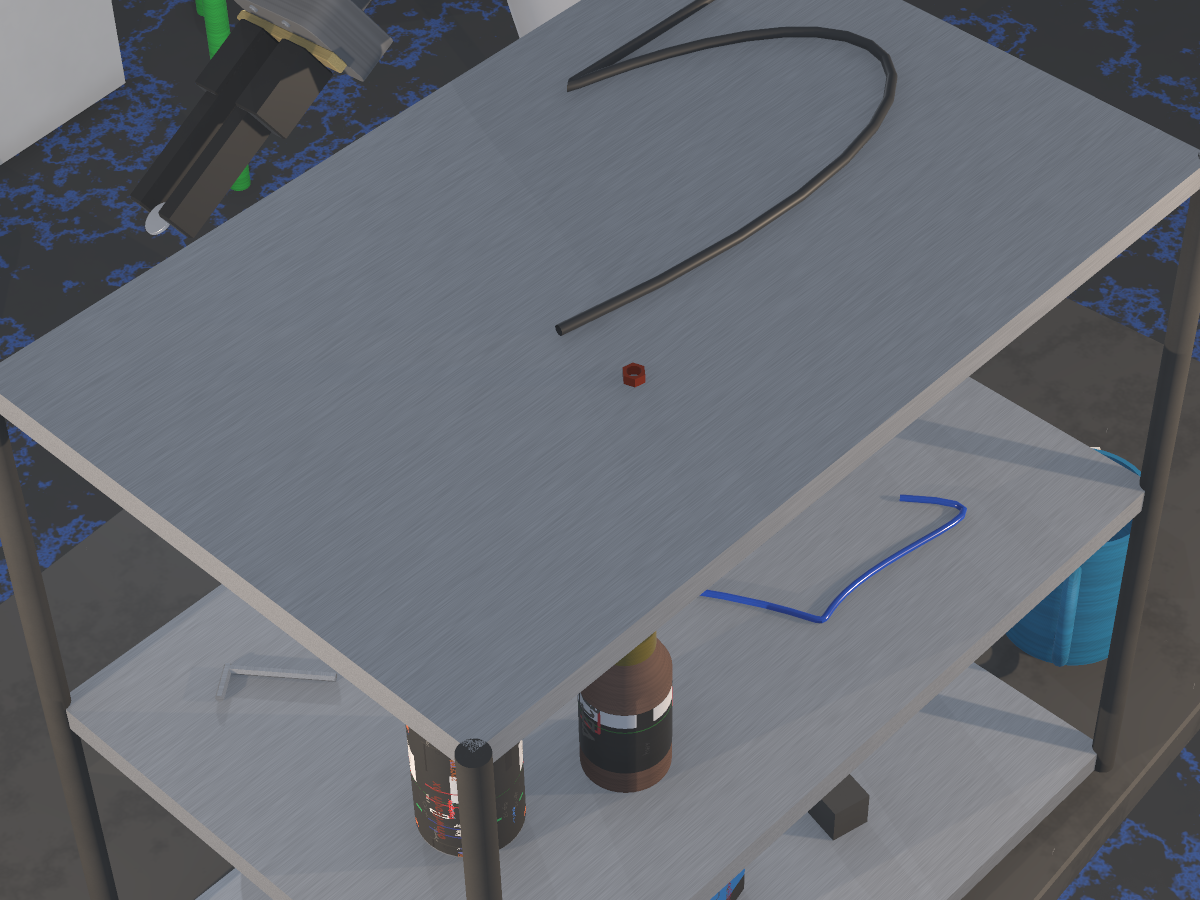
Where along the depth axis is the nut located at x=633, y=370, counting from the camera? No need to be exact. 118 cm
Looking from the camera, how much further away is the spot at x=758, y=888 than the spot at x=675, y=262? No need to be exact. 29 cm
Between the spot at x=1106, y=853 and the spot at x=921, y=721, which is at greater depth? the spot at x=1106, y=853
Would you say the bottle located at x=629, y=720 or the cube located at x=842, y=808 is farther from the camera? the cube
